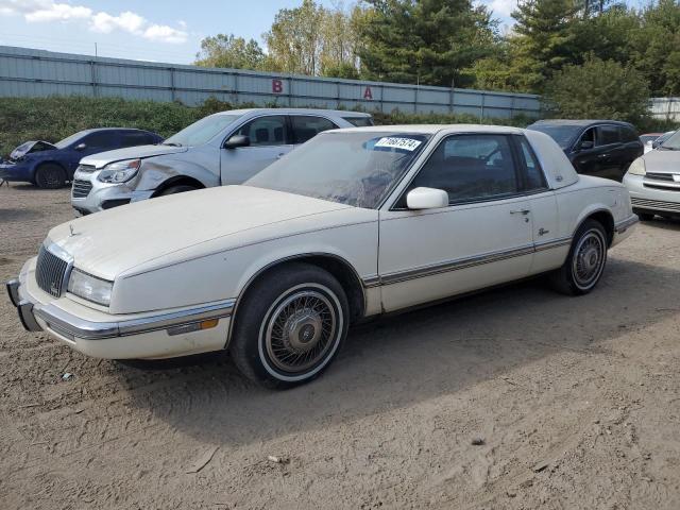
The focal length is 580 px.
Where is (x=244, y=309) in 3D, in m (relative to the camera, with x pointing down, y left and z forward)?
(0.30, 0.53, 3.20)

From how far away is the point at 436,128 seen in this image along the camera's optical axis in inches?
172

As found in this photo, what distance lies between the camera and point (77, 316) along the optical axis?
2939mm

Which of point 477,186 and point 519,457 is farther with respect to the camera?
point 477,186

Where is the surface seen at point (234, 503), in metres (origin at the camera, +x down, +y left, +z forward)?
(1.07, 0.46, 2.49)

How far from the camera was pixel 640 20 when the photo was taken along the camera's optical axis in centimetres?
5156

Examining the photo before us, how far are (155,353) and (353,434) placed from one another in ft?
3.63

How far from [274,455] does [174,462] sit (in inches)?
18.8

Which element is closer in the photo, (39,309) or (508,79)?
(39,309)

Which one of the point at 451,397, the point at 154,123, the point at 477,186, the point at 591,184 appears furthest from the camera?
the point at 154,123

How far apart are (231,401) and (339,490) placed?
102 centimetres

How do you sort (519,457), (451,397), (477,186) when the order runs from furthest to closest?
(477,186) > (451,397) > (519,457)

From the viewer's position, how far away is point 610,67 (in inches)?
1254

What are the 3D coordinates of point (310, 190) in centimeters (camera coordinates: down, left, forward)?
(-46, 21, 411)

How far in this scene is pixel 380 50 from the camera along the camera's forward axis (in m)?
38.1

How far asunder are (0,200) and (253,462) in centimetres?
1142

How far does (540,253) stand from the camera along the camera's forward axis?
15.5 feet

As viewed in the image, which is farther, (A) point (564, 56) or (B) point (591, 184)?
(A) point (564, 56)

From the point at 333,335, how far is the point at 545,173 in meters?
2.52

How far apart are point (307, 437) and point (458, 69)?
38.7 meters

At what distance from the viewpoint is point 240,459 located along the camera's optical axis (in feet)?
9.20

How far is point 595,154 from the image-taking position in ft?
38.3

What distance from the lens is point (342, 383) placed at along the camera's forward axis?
357 centimetres
